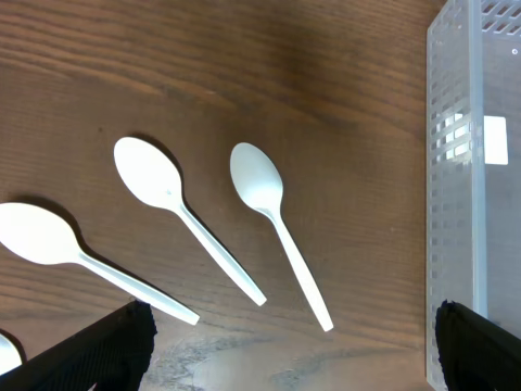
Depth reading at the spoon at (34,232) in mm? Approx. 263 mm.
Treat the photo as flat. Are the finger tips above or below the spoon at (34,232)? Below.
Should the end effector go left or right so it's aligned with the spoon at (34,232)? Left.
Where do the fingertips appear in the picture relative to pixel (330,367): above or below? Above.
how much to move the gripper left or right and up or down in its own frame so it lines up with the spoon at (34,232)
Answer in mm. Left 193 mm / down 68 mm.
